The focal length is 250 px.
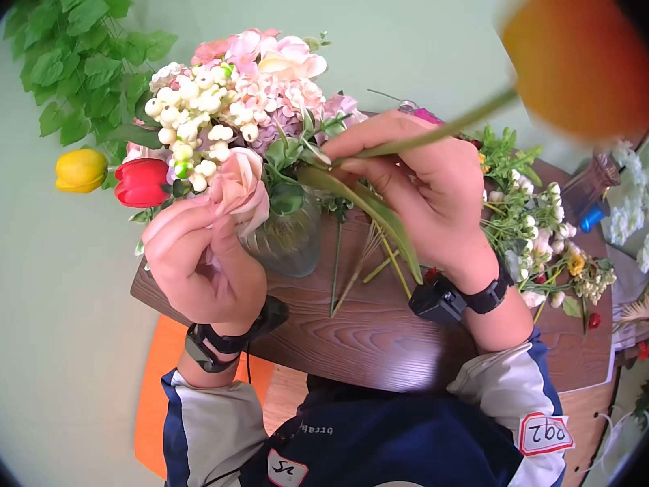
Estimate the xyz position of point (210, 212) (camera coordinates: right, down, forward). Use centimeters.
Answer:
(-6.3, -1.7, 12.7)

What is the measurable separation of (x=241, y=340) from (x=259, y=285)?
9.9cm

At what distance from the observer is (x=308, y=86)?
5.86 inches

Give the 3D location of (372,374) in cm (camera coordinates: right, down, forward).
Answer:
(7.4, 19.8, 33.4)

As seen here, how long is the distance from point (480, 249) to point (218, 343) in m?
0.25

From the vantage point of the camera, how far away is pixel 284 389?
0.96 meters

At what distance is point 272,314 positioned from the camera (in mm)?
256

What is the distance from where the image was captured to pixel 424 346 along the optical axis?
347mm

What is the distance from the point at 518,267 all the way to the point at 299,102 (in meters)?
0.39

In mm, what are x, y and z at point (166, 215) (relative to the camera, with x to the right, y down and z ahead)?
(-90, -16, 121)

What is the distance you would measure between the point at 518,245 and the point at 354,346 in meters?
0.31

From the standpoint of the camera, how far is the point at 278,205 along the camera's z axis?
0.517 ft

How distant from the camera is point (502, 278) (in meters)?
0.17

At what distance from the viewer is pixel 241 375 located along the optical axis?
0.67 m

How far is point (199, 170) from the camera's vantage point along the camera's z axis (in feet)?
0.41

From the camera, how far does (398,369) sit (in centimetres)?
33.3
